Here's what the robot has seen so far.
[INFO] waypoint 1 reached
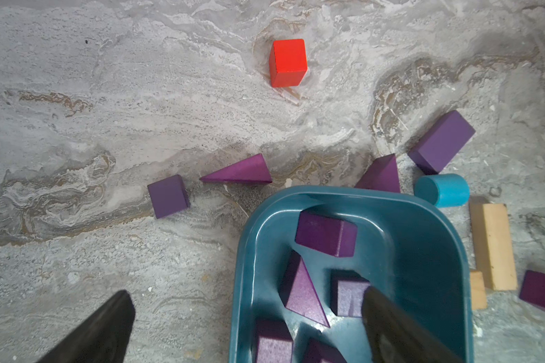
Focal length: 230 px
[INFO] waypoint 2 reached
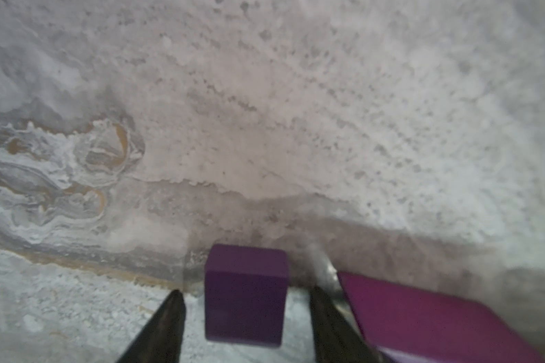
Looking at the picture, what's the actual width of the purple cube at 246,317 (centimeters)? Around 2.8 cm.
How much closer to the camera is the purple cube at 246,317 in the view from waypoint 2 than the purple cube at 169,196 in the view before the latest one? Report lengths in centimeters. 12.4 cm.
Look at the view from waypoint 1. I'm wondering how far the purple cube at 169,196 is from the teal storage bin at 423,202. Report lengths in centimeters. Around 19.9 cm.
